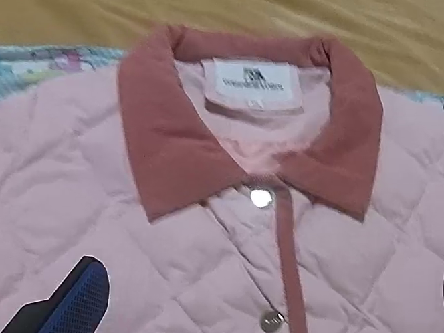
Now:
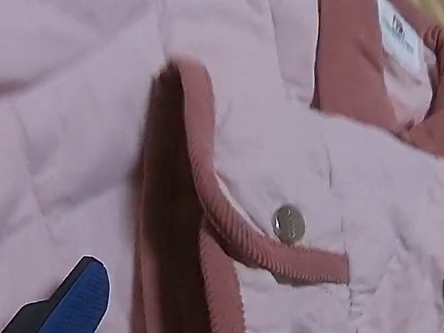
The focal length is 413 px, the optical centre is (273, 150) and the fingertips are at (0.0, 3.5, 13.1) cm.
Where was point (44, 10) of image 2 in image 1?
out of view
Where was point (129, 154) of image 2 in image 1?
out of view
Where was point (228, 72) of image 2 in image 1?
[49, 215]
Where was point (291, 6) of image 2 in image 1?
[93, 141]
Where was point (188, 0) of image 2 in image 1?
[15, 182]
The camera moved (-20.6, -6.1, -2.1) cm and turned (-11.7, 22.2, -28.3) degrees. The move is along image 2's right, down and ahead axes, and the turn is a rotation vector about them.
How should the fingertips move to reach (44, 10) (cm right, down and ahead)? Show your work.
In image 1: out of view, so can't triangulate
Depth by eye ≈ 12.7 cm
Right of the camera ≈ -8.3 cm
Down from the camera ≈ -5.1 cm
Offset = (right, down, depth) - fingertips = (-8.3, -5.1, 12.7) - (0.0, 3.5, 13.1) = (-8.3, -8.6, -0.4) cm
Between the fingers? no
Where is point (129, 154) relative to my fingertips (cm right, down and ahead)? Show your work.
In image 1: out of view, so can't triangulate
Depth by eye ≈ 14.7 cm
Right of the camera ≈ -5.4 cm
Down from the camera ≈ 0.2 cm
Offset = (right, down, depth) - fingertips = (-5.4, 0.2, 14.7) - (0.0, 3.5, 13.1) = (-5.4, -3.3, 1.6) cm
Between the fingers? no
